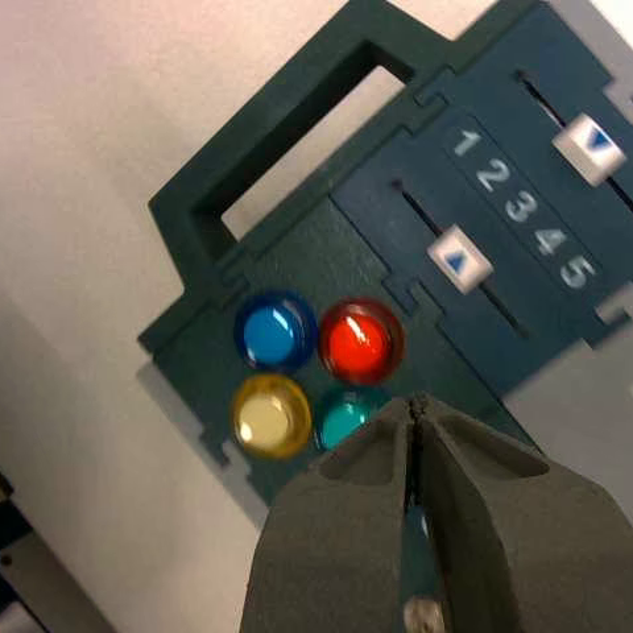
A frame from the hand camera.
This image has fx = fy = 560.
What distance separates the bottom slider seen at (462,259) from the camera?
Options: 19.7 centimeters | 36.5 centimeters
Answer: 19.7 centimeters
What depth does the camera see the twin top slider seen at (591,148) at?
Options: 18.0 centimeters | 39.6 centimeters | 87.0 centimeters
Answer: 18.0 centimeters
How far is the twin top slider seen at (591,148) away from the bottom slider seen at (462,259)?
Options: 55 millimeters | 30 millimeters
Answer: 55 millimeters
